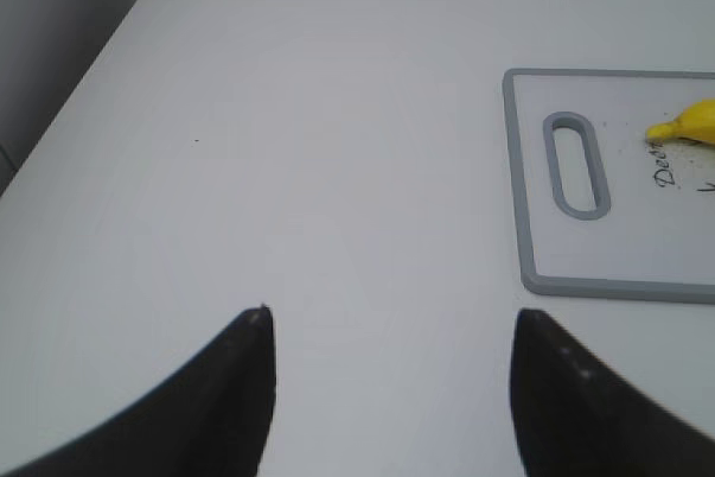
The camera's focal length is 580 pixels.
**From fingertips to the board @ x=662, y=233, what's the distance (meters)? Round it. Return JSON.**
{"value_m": 0.34}

